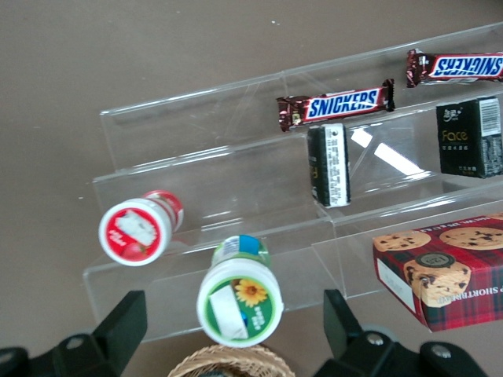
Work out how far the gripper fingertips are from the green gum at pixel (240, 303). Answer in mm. 39mm.
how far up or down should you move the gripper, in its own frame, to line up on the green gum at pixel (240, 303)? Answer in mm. 23mm down.
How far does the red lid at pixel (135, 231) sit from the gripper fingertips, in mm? 126mm.
